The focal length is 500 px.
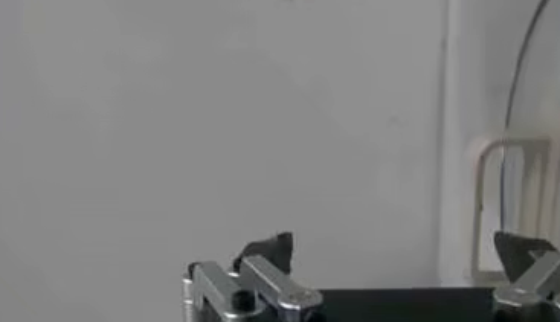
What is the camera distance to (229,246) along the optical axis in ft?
2.462

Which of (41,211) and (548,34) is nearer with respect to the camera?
(548,34)

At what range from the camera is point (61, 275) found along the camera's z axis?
0.791m

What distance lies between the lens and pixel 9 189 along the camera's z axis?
0.773 metres

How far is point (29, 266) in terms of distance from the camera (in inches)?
31.24

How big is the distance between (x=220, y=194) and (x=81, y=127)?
21.0 cm

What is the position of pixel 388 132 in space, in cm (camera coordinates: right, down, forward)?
(15.2, -4.0, 68.9)

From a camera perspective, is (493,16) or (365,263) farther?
(365,263)

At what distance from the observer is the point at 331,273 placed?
0.735 metres

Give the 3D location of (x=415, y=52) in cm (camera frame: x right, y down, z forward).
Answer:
(18.6, -14.9, 66.5)

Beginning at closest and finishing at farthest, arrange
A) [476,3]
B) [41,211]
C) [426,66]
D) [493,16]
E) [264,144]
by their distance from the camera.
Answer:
[493,16], [476,3], [426,66], [264,144], [41,211]

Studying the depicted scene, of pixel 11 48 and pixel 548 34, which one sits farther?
pixel 11 48

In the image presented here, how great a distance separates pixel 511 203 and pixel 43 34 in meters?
0.643

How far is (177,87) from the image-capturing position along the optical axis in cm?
71.7

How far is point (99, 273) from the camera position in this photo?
0.784m

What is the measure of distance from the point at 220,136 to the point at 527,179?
51.6 centimetres

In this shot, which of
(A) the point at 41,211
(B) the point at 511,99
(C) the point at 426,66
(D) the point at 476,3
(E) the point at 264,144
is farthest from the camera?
(A) the point at 41,211

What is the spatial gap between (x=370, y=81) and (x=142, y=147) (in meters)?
0.329

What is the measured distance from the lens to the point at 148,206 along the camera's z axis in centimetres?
75.5

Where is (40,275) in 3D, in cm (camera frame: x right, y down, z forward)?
(-33.5, 16.1, 79.5)

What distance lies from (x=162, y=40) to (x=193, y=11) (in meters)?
0.057

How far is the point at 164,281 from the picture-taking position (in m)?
0.774

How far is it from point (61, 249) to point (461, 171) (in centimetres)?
57.1
